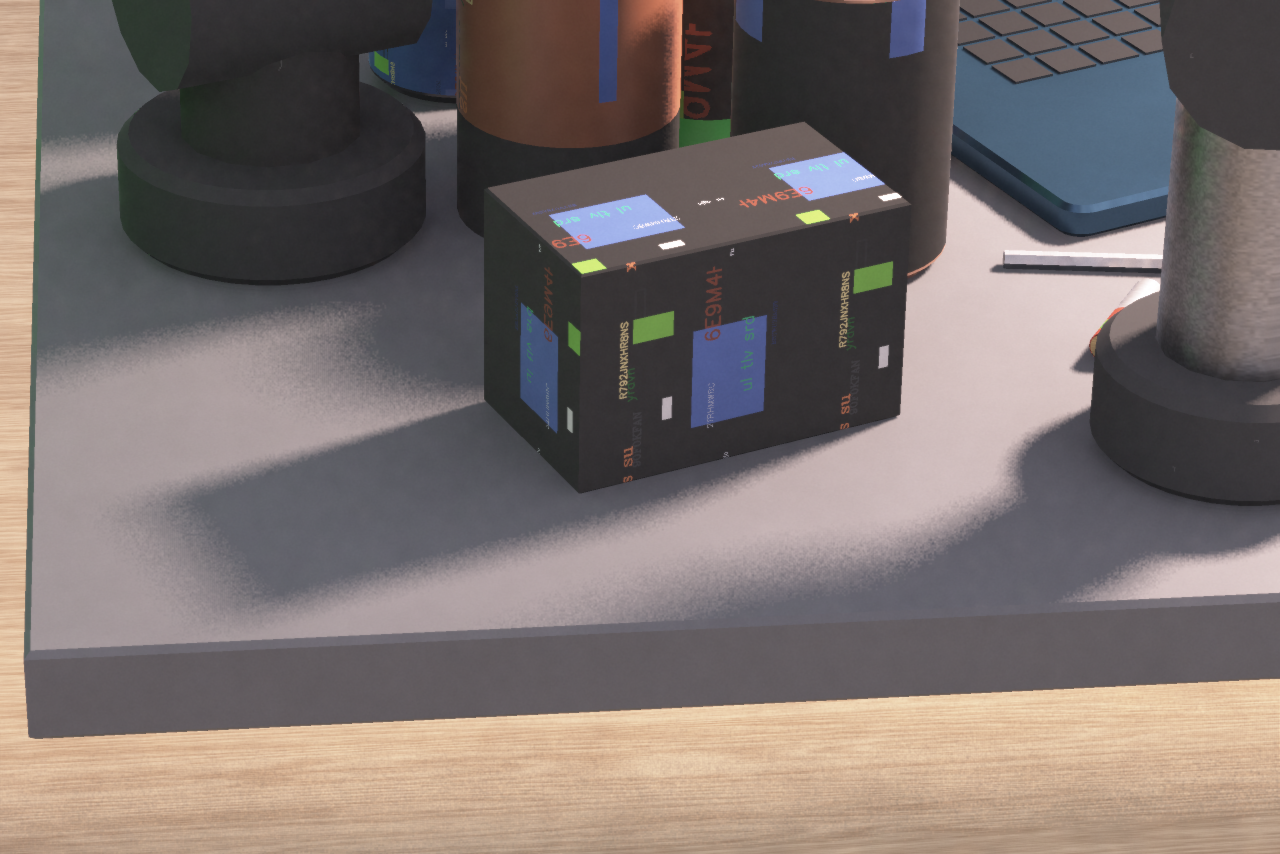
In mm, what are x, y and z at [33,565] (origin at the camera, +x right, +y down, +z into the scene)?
(-178, 41, 1231)

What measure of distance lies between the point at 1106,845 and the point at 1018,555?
1.342m

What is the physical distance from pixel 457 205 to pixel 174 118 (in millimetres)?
101

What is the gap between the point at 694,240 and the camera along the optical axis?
4.126 ft

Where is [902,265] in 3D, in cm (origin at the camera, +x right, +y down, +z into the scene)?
(8.1, -5.0, 129.2)

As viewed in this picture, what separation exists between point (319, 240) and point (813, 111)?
168 mm

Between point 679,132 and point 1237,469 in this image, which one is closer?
point 1237,469

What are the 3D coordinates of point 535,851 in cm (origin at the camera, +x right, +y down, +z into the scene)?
(-6.3, 25.7, 254.3)

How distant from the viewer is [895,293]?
1.296 m

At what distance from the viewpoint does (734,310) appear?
1269 mm

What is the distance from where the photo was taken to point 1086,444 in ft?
4.284

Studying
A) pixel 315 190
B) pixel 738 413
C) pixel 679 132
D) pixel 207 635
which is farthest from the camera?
pixel 679 132

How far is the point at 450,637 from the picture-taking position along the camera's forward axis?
3.947 feet

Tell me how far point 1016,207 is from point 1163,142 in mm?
62

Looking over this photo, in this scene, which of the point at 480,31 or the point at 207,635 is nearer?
the point at 207,635

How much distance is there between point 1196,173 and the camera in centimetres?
124.8

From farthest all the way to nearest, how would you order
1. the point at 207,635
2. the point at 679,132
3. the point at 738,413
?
the point at 679,132 → the point at 738,413 → the point at 207,635

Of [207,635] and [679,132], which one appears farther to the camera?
[679,132]

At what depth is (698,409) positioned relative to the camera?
1280 millimetres

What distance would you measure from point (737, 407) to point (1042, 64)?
297 mm

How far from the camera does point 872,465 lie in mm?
1292

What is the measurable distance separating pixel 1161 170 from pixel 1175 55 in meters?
0.246

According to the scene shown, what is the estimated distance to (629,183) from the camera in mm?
1291
